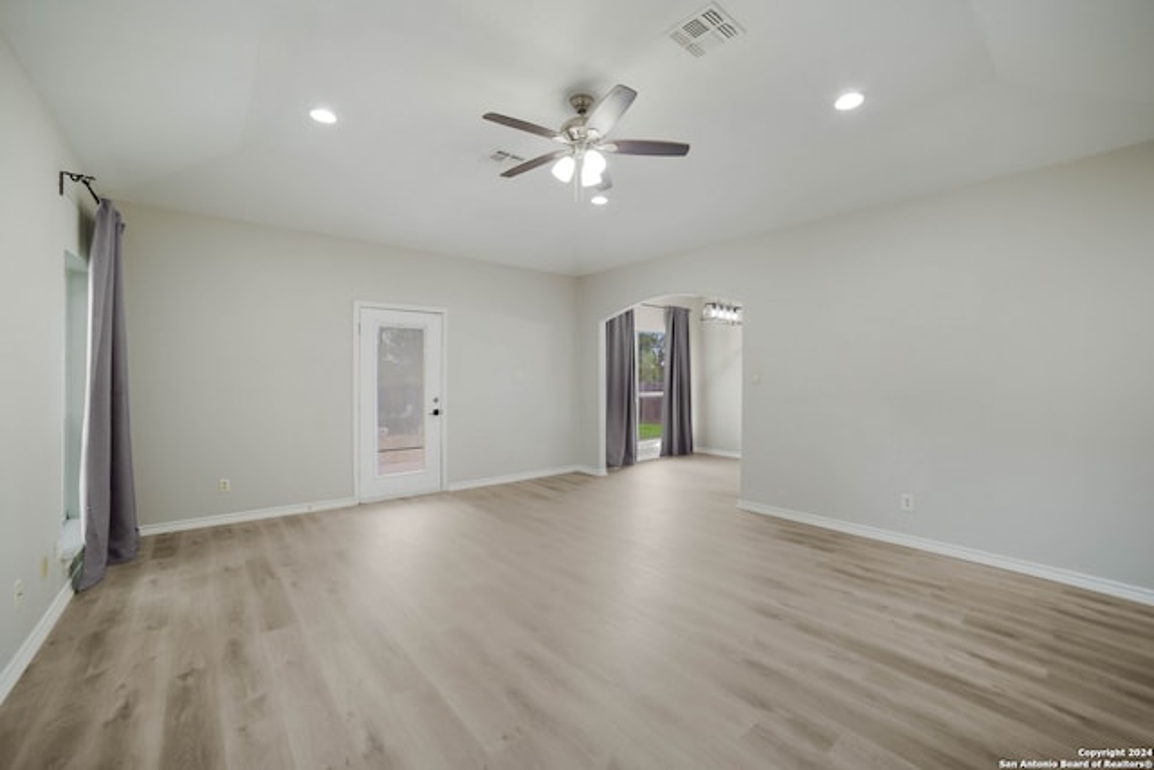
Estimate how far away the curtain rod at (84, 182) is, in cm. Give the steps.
Endpoints: (58, 188), (101, 199)
Actual size ≈ 27.0 cm
Size in the image = √((101 - 58)² + (199 - 188)²) = 44 px
Focal length ≈ 480 px
Depth = focal length · actual size / size in the image = 480 · 27.0 / 44 = 294.5 cm
